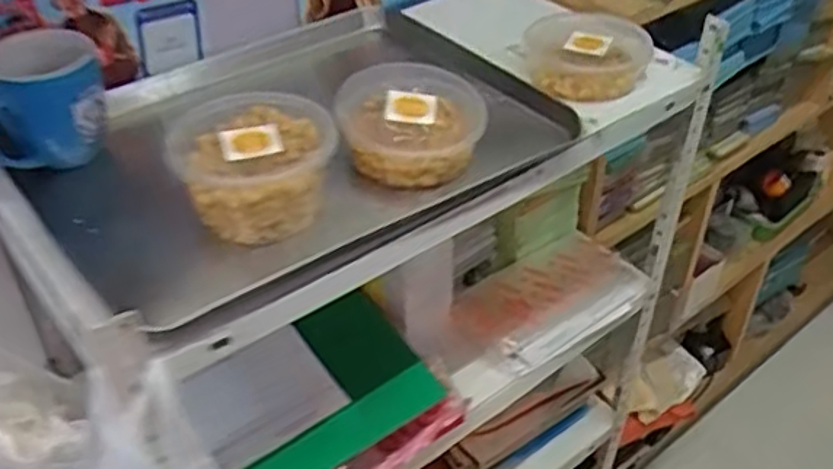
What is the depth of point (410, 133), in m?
0.63
